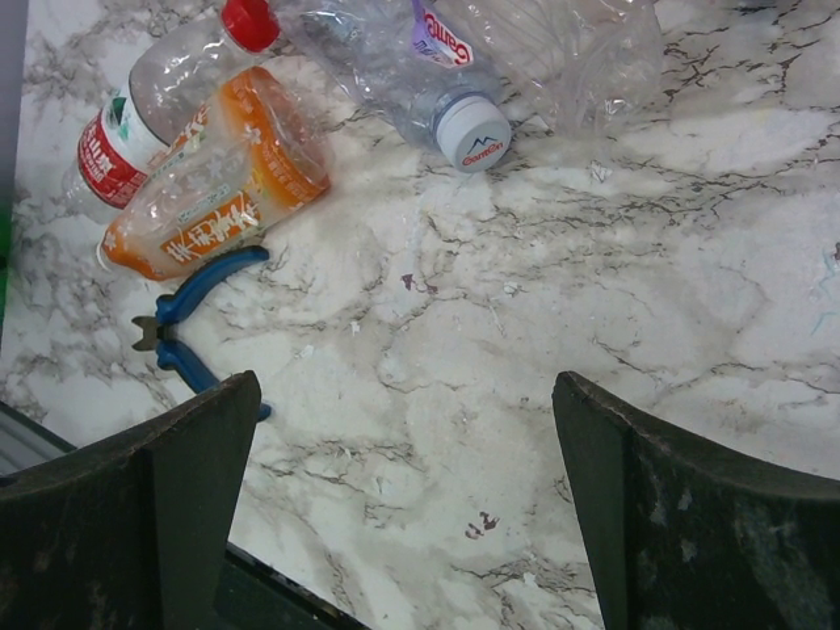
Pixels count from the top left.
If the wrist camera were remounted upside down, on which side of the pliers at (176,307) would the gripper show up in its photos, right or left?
Left
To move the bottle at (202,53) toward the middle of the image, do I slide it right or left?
Right
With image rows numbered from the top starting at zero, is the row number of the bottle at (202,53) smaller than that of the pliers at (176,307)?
Yes
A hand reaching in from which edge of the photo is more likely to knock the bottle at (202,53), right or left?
Left
